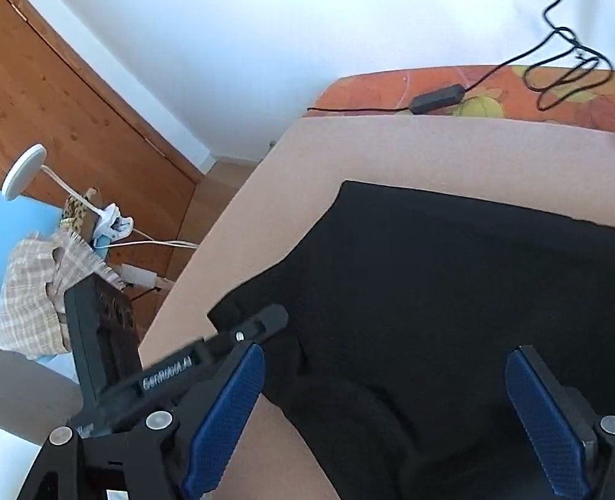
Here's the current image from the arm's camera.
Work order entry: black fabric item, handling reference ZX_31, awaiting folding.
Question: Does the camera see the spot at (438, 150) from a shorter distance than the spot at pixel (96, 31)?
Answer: Yes

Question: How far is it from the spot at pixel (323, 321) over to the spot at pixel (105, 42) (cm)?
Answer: 169.9 cm

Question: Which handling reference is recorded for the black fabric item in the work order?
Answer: ZX_31

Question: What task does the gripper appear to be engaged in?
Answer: Handling or folding a dark garment

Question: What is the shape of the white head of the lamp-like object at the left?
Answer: It is round and flat, like a disc.

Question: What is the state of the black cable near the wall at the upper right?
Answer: The cable is loosely coiled and tangled.

